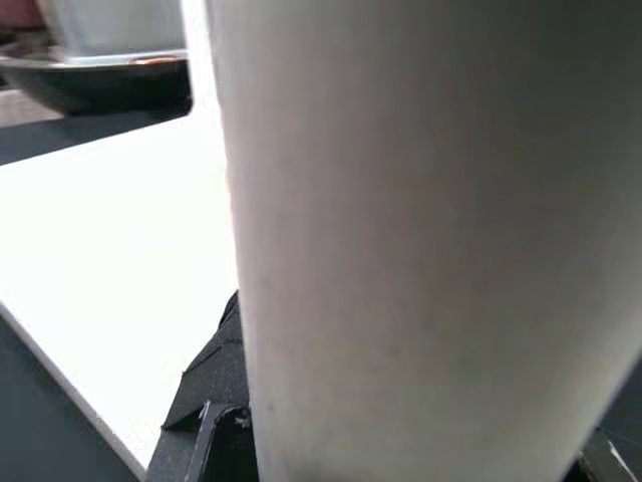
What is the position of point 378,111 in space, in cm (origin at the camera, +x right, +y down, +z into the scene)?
(0.6, -1.3, 4.2)

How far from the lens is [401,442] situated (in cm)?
6.0

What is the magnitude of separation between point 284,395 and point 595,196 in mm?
49

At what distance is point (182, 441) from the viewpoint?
6.1 cm

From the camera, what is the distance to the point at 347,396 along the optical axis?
5.8 centimetres

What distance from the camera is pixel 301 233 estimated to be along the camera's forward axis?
5.1 centimetres

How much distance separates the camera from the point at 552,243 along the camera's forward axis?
4.4 cm

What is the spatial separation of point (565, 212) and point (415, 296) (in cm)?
1.9

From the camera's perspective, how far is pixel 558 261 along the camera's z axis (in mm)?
45

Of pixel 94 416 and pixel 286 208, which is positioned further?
pixel 94 416

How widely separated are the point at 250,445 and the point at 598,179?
2.44 inches

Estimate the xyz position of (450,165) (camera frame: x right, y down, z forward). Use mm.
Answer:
(13, -8, 43)

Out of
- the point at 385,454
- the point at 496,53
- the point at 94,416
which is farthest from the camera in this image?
the point at 94,416

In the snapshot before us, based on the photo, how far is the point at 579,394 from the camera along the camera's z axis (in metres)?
0.06

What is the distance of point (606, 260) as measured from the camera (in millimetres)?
46

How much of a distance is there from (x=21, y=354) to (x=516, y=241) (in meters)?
0.24

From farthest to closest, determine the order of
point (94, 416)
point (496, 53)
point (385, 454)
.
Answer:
point (94, 416) → point (385, 454) → point (496, 53)

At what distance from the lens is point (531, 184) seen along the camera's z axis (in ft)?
0.14

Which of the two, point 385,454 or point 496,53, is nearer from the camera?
point 496,53

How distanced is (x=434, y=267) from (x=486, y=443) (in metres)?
0.03

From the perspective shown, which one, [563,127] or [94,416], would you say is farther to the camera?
[94,416]

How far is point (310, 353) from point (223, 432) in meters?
0.02

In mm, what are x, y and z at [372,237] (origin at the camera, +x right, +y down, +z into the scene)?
(6, 0, 47)
